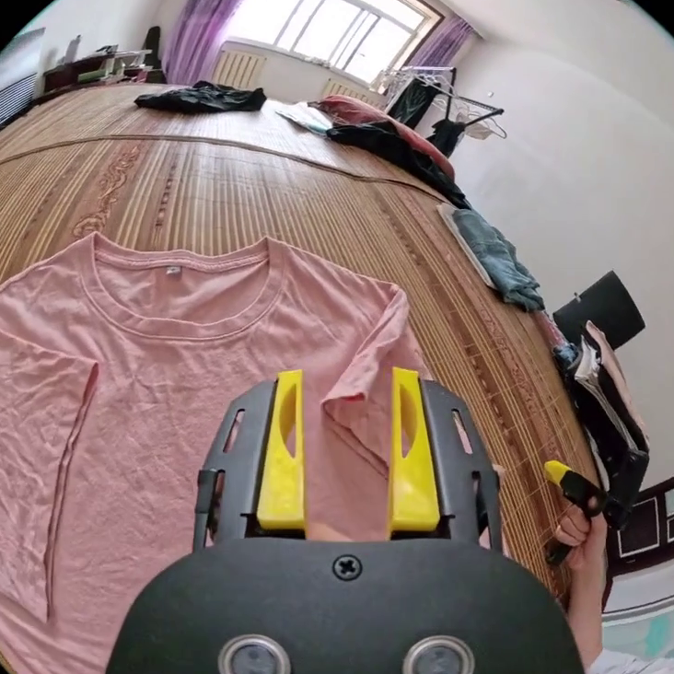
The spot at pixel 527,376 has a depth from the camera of 29.4 in.
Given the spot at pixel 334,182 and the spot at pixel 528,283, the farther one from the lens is the spot at pixel 528,283.
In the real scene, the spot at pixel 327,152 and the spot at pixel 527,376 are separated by 52.8 in, point to point.
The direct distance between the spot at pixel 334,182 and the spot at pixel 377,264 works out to 18.7 in.
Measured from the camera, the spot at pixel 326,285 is 22.2 in away.
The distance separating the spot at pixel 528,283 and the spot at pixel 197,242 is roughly 54.8 in.
